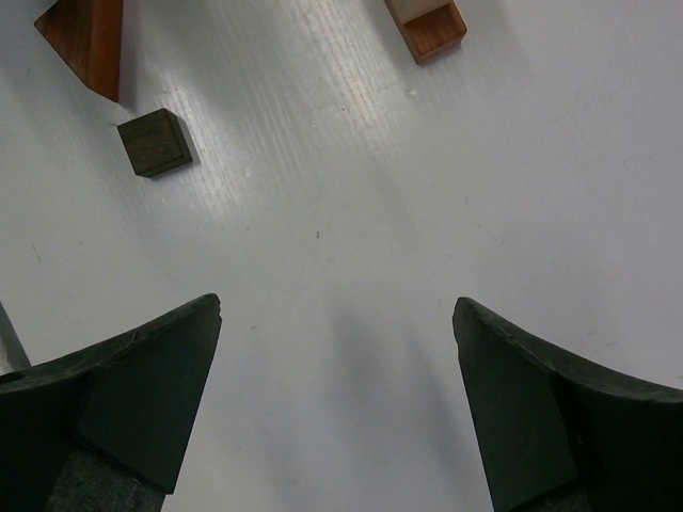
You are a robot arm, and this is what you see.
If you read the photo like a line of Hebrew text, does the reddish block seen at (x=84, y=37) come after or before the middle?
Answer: After
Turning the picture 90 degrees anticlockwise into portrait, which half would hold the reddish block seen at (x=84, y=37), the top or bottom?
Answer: Bottom
